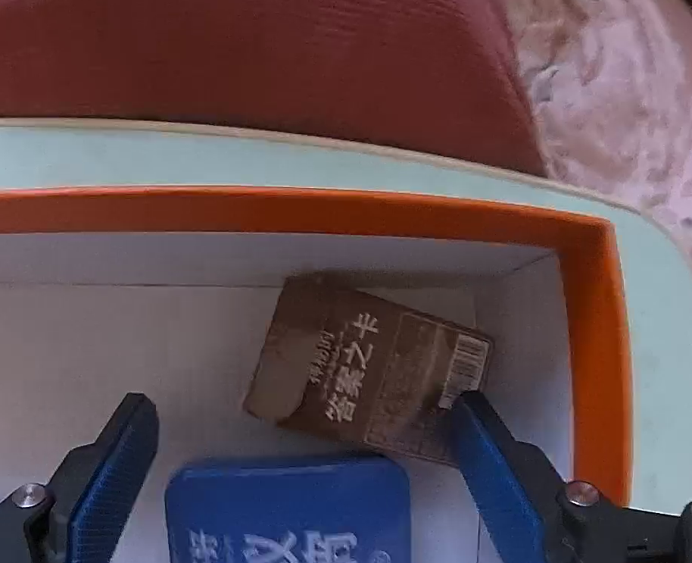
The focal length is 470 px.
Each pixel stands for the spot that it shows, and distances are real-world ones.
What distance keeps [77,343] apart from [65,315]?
0.033 feet

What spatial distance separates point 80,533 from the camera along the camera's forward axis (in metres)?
0.06

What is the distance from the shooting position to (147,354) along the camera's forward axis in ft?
0.43

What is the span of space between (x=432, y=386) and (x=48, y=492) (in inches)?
3.70

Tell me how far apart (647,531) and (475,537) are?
0.264ft

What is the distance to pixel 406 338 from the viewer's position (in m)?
0.12

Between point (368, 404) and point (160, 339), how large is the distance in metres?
0.07

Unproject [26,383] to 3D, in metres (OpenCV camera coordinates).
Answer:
(-0.106, 0.035, 0.127)

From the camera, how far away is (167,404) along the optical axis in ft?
0.42

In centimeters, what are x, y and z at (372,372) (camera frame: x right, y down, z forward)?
(0.7, 2.3, 11.7)

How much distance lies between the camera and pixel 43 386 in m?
0.13

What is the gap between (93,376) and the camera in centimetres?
12.8

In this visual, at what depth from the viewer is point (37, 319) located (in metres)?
0.13

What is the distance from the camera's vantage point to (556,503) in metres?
0.07

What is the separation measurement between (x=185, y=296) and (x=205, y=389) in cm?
2.9

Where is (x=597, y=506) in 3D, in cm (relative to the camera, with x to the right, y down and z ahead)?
(4.8, 4.2, 7.1)

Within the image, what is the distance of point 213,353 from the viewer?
0.13m
